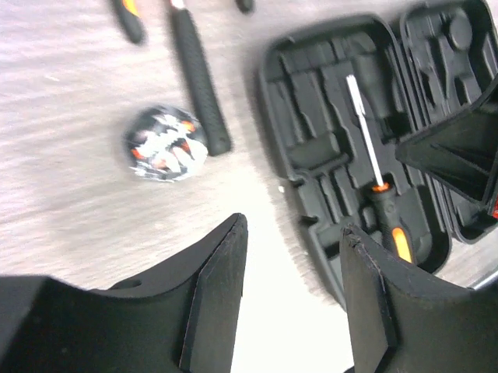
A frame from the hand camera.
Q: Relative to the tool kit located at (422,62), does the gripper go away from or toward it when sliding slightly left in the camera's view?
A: away from
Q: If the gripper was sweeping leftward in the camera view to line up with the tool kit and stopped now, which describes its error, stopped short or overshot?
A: overshot
